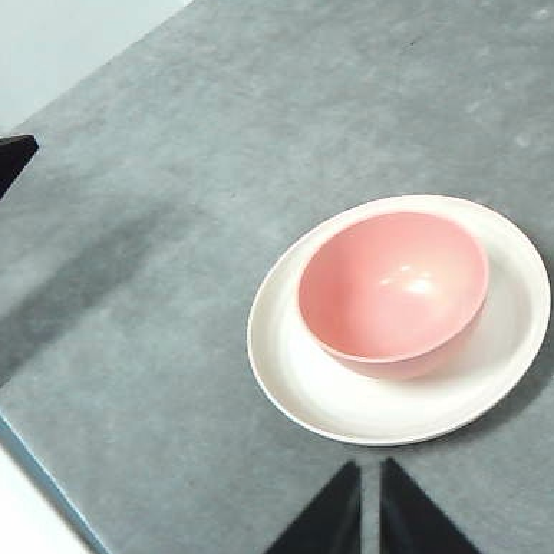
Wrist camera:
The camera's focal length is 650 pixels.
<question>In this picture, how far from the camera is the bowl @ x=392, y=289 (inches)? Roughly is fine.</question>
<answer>Approximately 17 inches</answer>
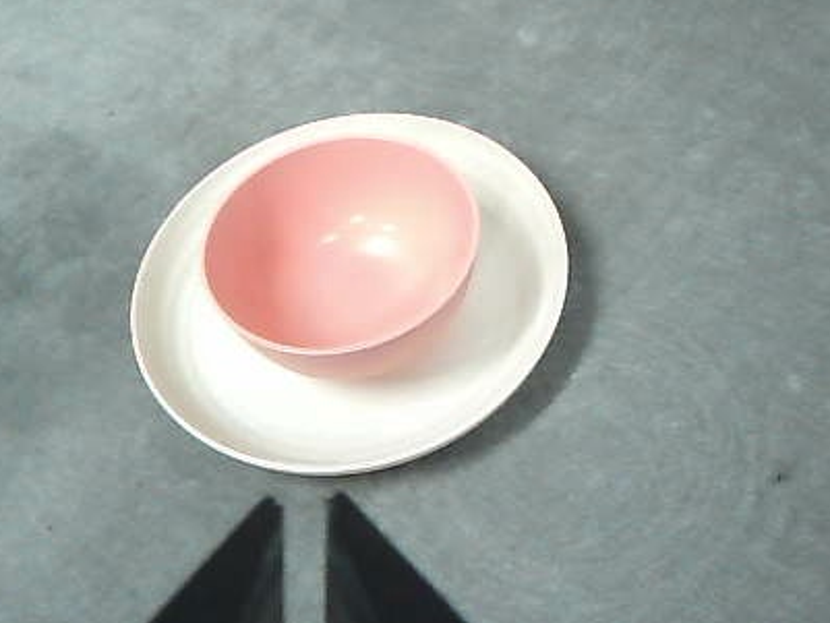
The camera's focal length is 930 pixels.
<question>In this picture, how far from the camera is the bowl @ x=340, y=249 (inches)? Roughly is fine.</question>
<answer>Approximately 17 inches</answer>
